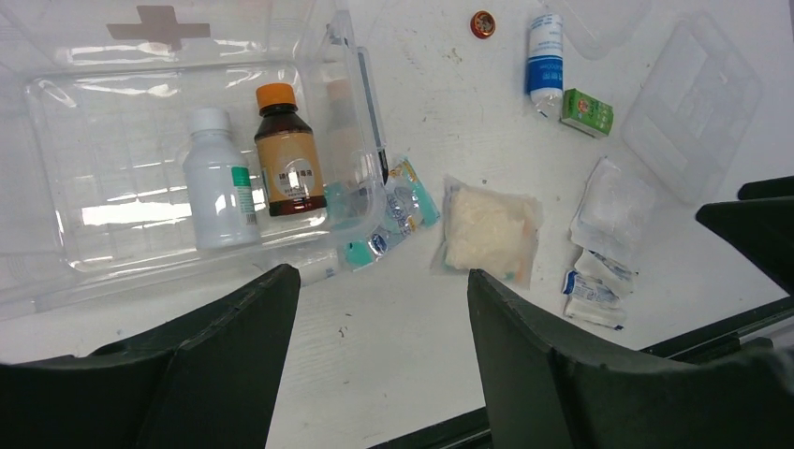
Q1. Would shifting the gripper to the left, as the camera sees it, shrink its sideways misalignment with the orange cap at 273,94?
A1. Yes.

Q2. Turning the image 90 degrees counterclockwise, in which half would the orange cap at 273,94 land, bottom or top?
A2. Bottom.

